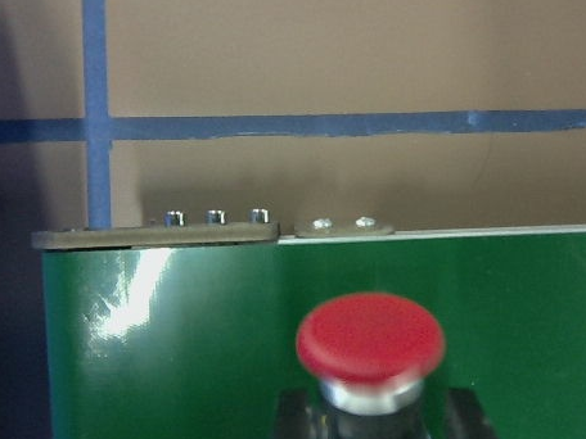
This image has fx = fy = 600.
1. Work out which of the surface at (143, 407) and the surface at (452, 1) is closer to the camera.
The surface at (143, 407)
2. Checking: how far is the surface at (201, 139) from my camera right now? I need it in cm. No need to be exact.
26 centimetres
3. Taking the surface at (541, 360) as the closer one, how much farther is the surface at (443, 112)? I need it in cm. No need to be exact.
7 centimetres
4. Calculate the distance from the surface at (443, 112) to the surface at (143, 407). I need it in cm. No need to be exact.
17 centimetres
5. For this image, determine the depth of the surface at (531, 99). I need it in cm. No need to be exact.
26 centimetres
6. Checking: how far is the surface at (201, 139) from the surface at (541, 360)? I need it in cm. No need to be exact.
16 centimetres
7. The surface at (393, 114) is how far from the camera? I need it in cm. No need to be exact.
26 centimetres
